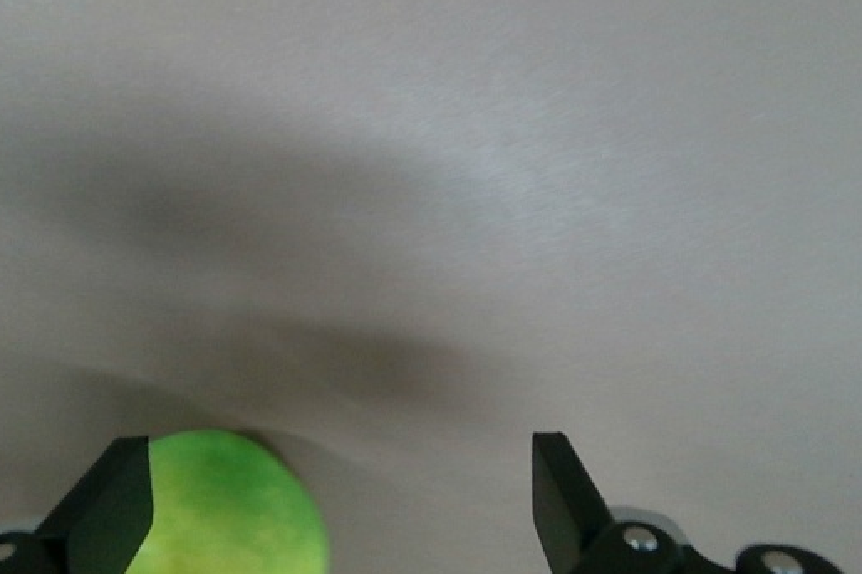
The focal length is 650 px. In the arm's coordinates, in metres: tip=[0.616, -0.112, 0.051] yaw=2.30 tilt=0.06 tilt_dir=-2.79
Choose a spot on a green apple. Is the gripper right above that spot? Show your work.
Green apple: pixel (237, 542)
Where the gripper would land: (347, 376)
Error right in the image ≈ -0.029 m
Error up in the image ≈ -0.029 m
Image right, in the arm's axes = (cos(yaw), sin(yaw)) = (cos(2.30), sin(2.30)) = (-0.666, 0.746)
Image up, in the arm's axes = (-sin(yaw), cos(yaw)) = (-0.746, -0.666)
Move = error right × image right + error up × image up = -0.029 × (-0.666, 0.746) + (-0.029) × (-0.746, -0.666) = (0.041, -0.002) m
Goal = tip + move = (0.616, -0.112) + (0.041, -0.002) = (0.657, -0.114) m
Length of the move = √(0.041² + (-0.002)²) = 0.041 m
Lined up (within 0.02 m)? 0.041 ≥ 0.02, so no
